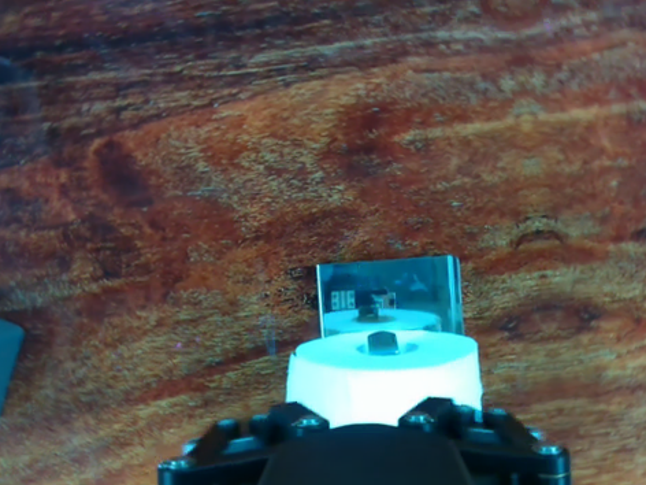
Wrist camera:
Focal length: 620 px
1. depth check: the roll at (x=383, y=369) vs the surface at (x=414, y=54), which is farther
The surface at (x=414, y=54)
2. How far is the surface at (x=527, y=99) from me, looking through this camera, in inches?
17.0 inches
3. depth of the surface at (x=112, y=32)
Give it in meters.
0.450 meters
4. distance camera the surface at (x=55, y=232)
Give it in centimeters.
45.9 centimeters
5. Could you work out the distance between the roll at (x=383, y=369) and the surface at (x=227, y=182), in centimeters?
19.0 centimeters
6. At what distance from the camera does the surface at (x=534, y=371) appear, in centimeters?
44.0 centimeters
